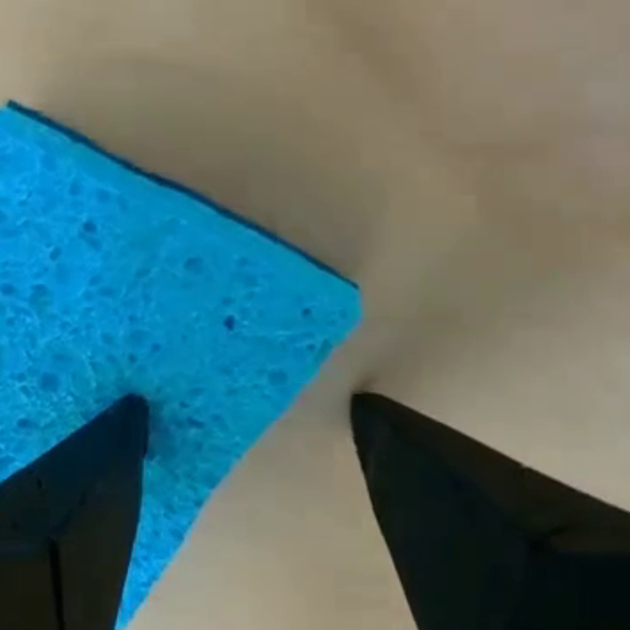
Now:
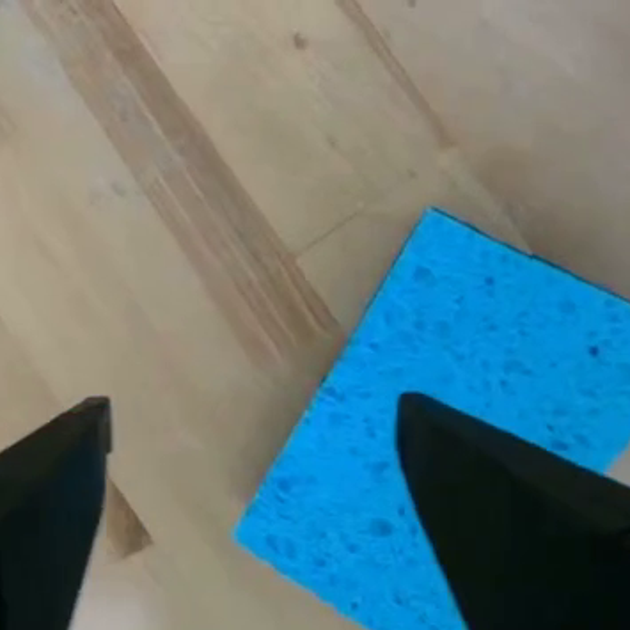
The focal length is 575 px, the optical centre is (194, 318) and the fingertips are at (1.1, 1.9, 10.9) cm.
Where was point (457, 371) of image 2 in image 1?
[74, 346]
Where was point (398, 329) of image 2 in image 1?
out of view
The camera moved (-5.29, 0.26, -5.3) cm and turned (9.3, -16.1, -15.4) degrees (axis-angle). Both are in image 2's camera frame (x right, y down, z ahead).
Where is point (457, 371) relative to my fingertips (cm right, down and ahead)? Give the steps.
Match in image 1: (74, 346)
Lens distortion: small
Corrected for the turn = (74, 346) rotated by (-9.3, 16.1, 15.4) degrees = (219, 428)
Shift in x = 219 − 457 = -238 px
Pixels from centre = 219 − 194 = 25 px
Depth = (focal length × move right − pixels from centre × move ahead) ÷ shift = (575 × (-5.29) − 25 × (-5.3)) ÷ (-238) = (-3041.75 − (-132.5)) ÷ (-238) = -2909.25 ÷ (-238) = 12.2 cm
Right of the camera = (x − centre x) × depth ÷ focal length = (457 − 194) × 12.2 ÷ 575 = 5.6 cm
Down from the camera = (y − centre y) × depth ÷ focal length = (371 − 318) × 12.2 ÷ 575 = 1.1 cm
Offset = (right, down, depth) − fingertips = (5.6, 1.1, 12.2) − (1.1, 1.9, 10.9) = (4.5, -0.8, 1.3) cm
Between the fingers? maybe
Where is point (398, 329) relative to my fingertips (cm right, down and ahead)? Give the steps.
Match in image 1: out of view, so can't triangulate
Depth by eye ≈ 13.2 cm
Right of the camera = (x − centre x) × depth ÷ focal length = (398 − 194) × 13.2 ÷ 575 = 4.7 cm
Down from the camera = (y − centre y) × depth ÷ focal length = (329 − 318) × 13.2 ÷ 575 = 0.3 cm
Offset = (right, down, depth) − fingertips = (4.7, 0.3, 13.2) − (1.1, 1.9, 10.9) = (3.6, -1.6, 2.3) cm
Between the fingers? no
